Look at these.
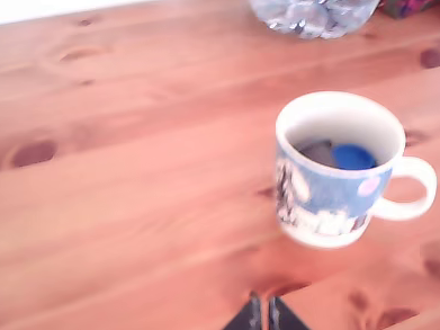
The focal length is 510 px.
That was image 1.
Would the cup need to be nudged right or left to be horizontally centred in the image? Left.
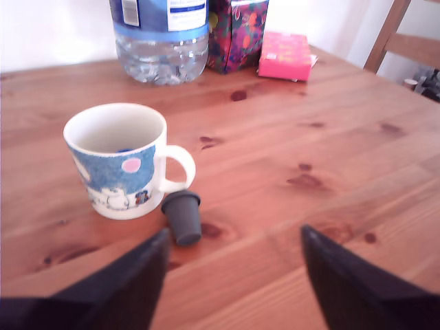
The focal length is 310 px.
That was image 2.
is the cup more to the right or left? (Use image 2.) Left.
